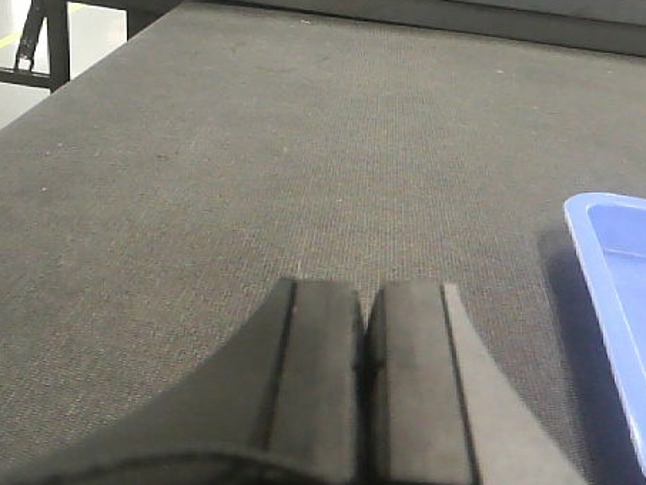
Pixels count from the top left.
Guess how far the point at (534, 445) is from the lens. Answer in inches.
3
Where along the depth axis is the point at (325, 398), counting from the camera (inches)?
3
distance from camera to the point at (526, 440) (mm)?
79
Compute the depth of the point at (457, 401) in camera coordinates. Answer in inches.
3
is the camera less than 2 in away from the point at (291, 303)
no
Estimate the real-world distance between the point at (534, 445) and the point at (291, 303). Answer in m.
0.04
